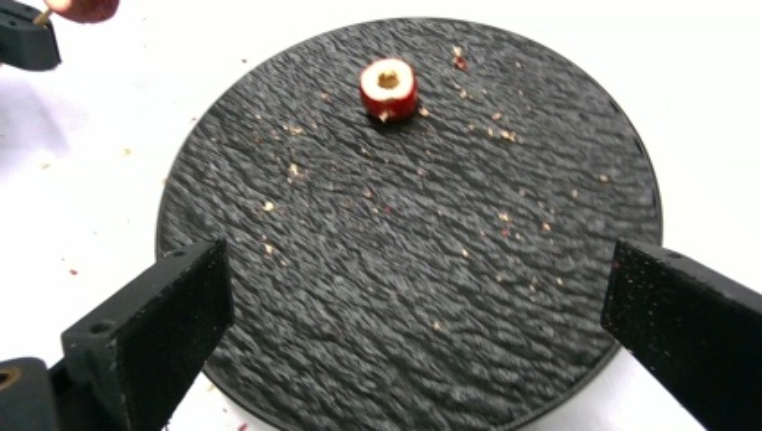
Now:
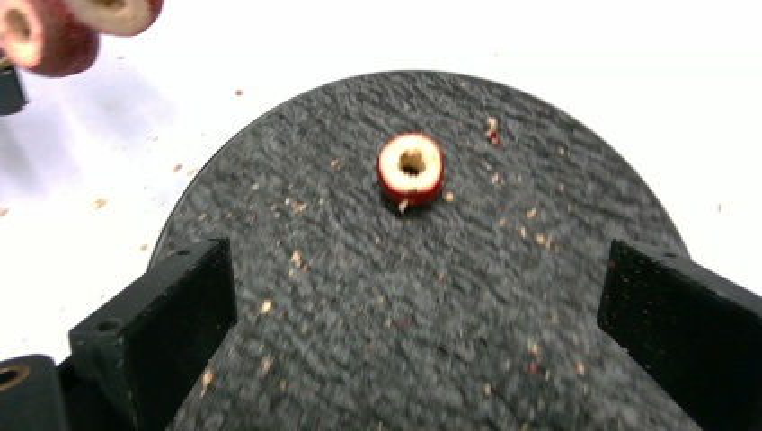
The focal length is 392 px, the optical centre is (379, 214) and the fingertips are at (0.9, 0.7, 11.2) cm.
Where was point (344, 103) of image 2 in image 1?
[330, 49]
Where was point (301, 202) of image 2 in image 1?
[297, 127]
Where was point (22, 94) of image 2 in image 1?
[57, 50]
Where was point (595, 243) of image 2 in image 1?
[554, 131]
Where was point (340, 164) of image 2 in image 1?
[330, 96]
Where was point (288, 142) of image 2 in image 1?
[284, 82]
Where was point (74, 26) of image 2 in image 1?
out of view
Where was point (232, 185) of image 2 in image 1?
[238, 117]
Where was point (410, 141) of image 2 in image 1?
[386, 63]
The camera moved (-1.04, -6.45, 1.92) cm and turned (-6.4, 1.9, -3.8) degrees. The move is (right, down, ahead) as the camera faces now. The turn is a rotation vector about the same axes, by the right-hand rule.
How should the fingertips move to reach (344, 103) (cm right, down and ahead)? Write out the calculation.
Match in image 1: (330, 49)
Lens distortion: small
Without the rotation = (330, 49) rotated by (6.4, -1.9, 3.8) degrees = (327, -10)
Disparity in y = -10 − 103 = -113 px
Pixels from centre = -10 − 214 = -224 px
Depth = (focal length × move down − pixels from centre × move ahead) / disparity = (392 × (-6.45) − (-224) × 1.92) / (-113) = (-2528.4 − (-430.08)) / (-113) = -2098.32 / (-113) = 18.6 cm
Right of the camera = (x − centre x) × depth / focal length = (344 − 379) × 18.6 / 392 = -1.7 cm
Down from the camera = (y − centre y) × depth / focal length = (103 − 214) × 18.6 / 392 = -5.3 cm
Offset = (right, down, depth) − fingertips = (-1.7, -5.3, 18.6) − (0.9, 0.7, 11.2) = (-2.6, -6.0, 7.4) cm
Would the fingertips close on that exact spot? no
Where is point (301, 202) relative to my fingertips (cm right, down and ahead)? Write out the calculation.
Match in image 1: (297, 127)
Lens distortion: small
Without the rotation = (297, 127) rotated by (6.4, -1.9, 3.8) degrees = (288, 73)
Disparity in y = 73 − 202 = -129 px
Pixels from centre = 73 − 214 = -141 px
Depth = (focal length × move down − pixels from centre × move ahead) / disparity = (392 × (-6.45) − (-141) × 1.92) / (-129) = (-2528.4 − (-270.72)) / (-129) = -2257.68 / (-129) = 17.5 cm
Right of the camera = (x − centre x) × depth / focal length = (301 − 379) × 17.5 / 392 = -3.5 cm
Down from the camera = (y − centre y) × depth / focal length = (202 − 214) × 17.5 / 392 = -0.5 cm
Offset = (right, down, depth) − fingertips = (-3.5, -0.5, 17.5) − (0.9, 0.7, 11.2) = (-4.4, -1.2, 6.3) cm
Would the fingertips close on that exact spot? no
